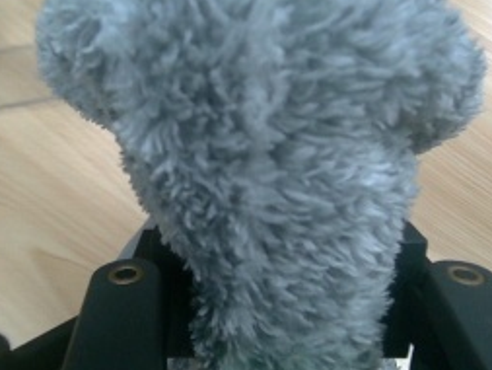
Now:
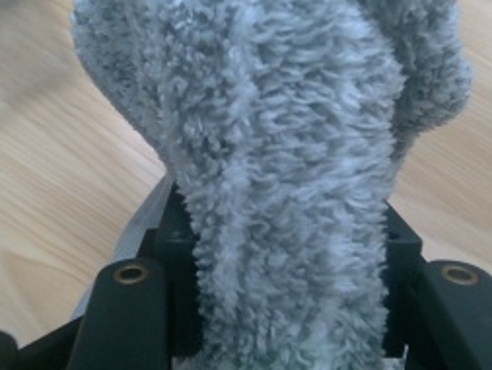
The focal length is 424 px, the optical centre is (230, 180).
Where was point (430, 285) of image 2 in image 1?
on the gripper
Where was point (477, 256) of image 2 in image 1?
hidden
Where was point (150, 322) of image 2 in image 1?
on the gripper
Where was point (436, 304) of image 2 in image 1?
on the gripper
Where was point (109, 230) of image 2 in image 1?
[127, 235]
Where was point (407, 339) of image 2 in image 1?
on the gripper
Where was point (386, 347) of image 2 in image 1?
on the gripper
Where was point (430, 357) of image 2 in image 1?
on the gripper
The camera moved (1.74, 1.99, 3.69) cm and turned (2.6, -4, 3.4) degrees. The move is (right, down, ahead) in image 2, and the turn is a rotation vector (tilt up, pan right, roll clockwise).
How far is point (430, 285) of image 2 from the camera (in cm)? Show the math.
Match in image 1: it moves with the camera, so can't triangulate
Depth ≈ 6.9 cm
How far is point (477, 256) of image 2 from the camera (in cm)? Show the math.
Match in image 1: hidden, so can't triangulate
Depth ≈ 17.3 cm
